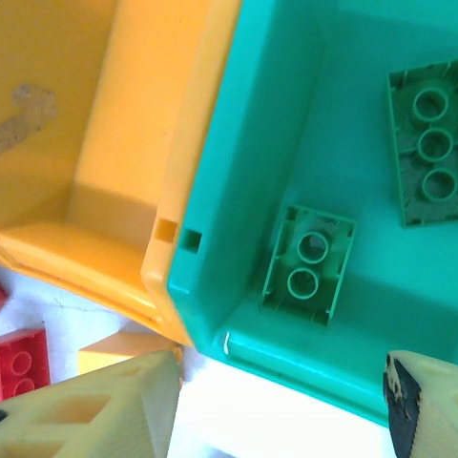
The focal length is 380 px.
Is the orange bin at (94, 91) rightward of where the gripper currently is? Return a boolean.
False

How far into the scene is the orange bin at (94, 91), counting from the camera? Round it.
Around 21 centimetres.

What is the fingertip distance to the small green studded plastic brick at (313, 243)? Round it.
Estimated at 8 centimetres.

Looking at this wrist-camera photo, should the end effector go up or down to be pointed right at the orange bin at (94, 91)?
Up, in its own frame.

